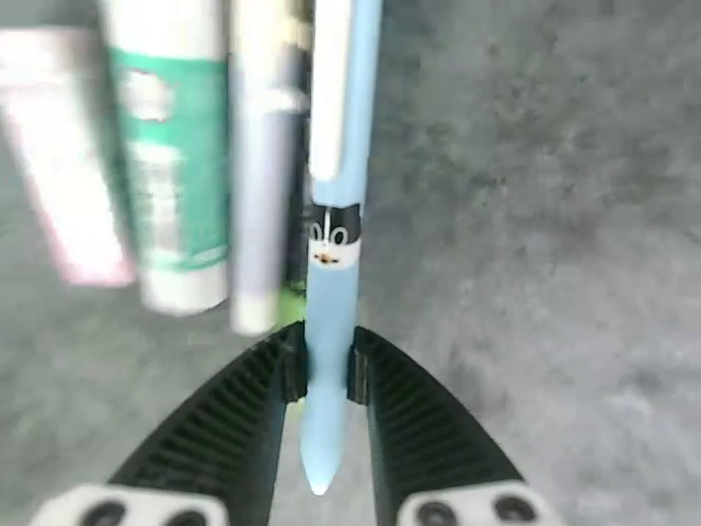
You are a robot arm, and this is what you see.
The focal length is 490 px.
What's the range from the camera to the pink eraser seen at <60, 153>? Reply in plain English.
Around 0.11 meters.
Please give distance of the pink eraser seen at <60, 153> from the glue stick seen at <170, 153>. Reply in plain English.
Close to 0.03 meters.
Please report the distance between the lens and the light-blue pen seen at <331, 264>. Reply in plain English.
The camera is 0.11 meters from the light-blue pen seen at <331, 264>.
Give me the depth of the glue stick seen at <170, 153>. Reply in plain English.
Approximately 0.11 meters.
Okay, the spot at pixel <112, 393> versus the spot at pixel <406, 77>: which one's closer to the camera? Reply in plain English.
Pretty sure it's the spot at pixel <406, 77>.
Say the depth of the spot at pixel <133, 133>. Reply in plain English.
Depth: 0.11 meters.
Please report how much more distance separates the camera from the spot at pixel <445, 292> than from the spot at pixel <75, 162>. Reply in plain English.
Roughly 0.03 meters farther from the camera.
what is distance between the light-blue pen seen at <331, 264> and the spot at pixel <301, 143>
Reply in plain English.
Estimated: 0.03 meters.
